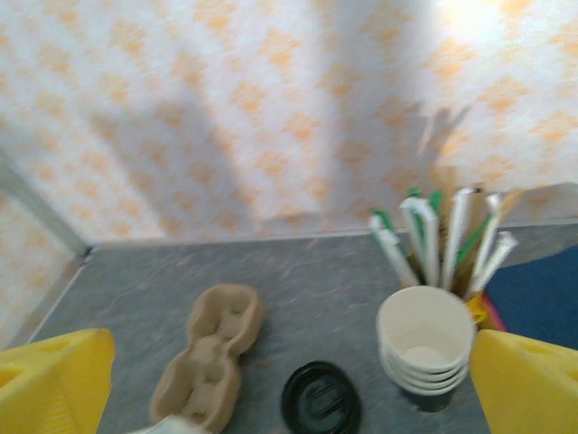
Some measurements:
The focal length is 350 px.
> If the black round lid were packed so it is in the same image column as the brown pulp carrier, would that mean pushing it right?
No.
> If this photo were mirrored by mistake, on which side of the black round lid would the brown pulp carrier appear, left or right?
Right.
